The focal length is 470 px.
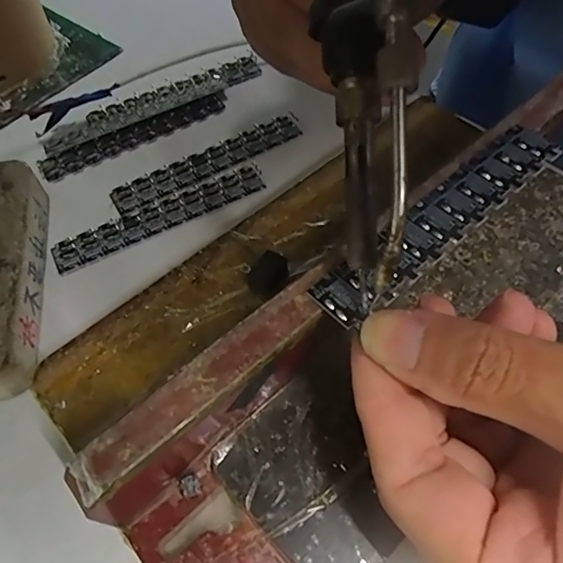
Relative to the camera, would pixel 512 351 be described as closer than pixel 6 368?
Yes

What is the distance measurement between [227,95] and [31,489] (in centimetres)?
22.6

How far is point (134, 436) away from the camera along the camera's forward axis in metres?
0.120

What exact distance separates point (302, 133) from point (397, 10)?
14.8 cm

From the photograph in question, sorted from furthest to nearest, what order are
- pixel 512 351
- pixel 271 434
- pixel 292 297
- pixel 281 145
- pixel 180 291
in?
pixel 281 145 > pixel 180 291 > pixel 271 434 > pixel 292 297 > pixel 512 351

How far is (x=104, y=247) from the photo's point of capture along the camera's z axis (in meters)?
0.219

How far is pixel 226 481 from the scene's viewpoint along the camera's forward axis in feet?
0.510

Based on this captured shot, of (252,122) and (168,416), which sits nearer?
(168,416)

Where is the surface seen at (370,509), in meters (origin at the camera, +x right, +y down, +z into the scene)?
(0.028, 0.071, 0.151)

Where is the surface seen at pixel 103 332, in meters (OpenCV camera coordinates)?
(-0.071, 0.020, 0.183)

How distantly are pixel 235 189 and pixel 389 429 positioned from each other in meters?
0.151

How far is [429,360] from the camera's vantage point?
0.122 m

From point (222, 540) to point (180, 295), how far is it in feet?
0.299

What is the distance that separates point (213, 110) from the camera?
27.3 cm

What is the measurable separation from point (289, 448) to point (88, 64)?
271 millimetres

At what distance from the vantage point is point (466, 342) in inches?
4.62

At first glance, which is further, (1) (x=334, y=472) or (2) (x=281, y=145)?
(2) (x=281, y=145)

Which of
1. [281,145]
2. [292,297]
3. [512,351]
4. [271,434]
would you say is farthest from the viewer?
[281,145]

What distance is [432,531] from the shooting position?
0.114 metres

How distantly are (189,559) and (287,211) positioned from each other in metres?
0.142

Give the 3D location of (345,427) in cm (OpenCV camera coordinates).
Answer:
(2.2, 5.0, 16.6)

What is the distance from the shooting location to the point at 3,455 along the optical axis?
171 millimetres

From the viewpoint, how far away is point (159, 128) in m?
0.263
